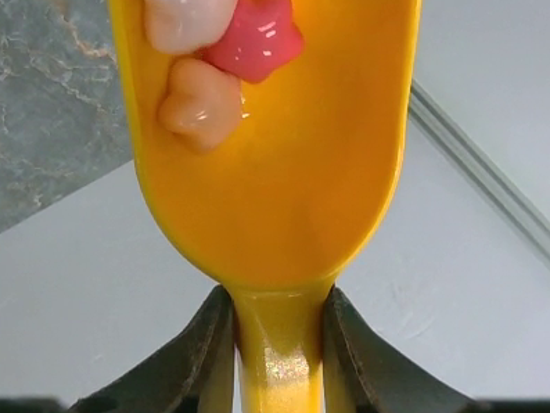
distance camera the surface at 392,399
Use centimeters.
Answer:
I'd say 7.1 cm.
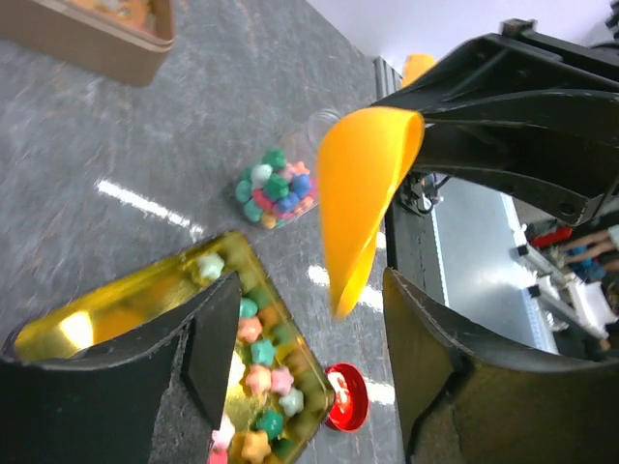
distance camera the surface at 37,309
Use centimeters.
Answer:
I'd say 24.3 cm.
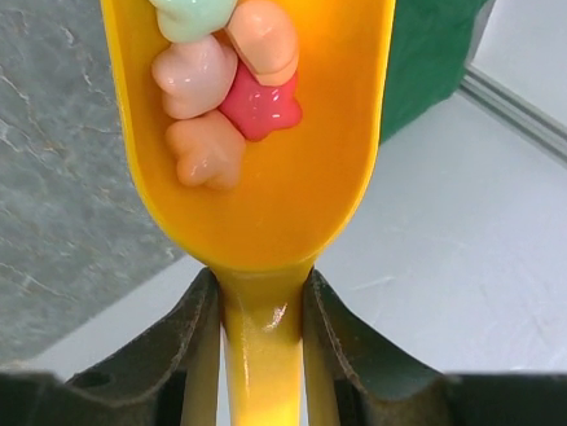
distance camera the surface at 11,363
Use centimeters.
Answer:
I'd say 44.3 cm.
